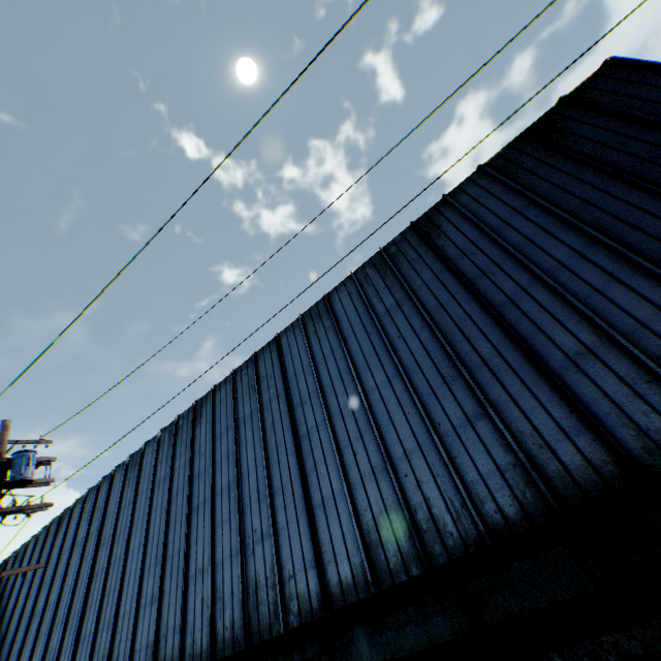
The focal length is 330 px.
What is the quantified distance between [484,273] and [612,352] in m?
3.67

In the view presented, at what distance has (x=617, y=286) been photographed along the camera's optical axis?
7227mm

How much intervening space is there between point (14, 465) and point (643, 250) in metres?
16.2

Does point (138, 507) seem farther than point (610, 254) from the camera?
Yes

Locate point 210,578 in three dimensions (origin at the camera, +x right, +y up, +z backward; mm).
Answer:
(-3840, -7927, -10547)

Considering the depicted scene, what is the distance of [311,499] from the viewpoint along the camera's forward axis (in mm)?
9664

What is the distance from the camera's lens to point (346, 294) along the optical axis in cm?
1284

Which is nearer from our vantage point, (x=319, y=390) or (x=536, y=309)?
(x=536, y=309)

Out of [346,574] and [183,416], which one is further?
[183,416]

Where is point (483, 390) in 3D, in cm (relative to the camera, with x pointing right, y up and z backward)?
(371, -146, -800)

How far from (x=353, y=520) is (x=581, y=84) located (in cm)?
1459

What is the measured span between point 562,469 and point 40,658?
2272 cm

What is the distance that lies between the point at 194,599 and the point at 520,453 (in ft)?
36.3

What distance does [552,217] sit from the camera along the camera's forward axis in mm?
8922

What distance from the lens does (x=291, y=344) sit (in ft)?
44.7

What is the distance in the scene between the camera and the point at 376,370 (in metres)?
10.3

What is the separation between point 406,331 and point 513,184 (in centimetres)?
551

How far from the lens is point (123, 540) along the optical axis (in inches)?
585

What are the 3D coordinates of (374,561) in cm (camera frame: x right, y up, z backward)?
(104, -545, -781)

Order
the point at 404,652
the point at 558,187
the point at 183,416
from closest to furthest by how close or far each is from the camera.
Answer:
the point at 404,652 → the point at 558,187 → the point at 183,416

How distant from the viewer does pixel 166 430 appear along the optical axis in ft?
55.6

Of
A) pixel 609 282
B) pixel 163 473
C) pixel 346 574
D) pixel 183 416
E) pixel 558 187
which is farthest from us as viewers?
pixel 183 416

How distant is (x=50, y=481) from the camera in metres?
9.41
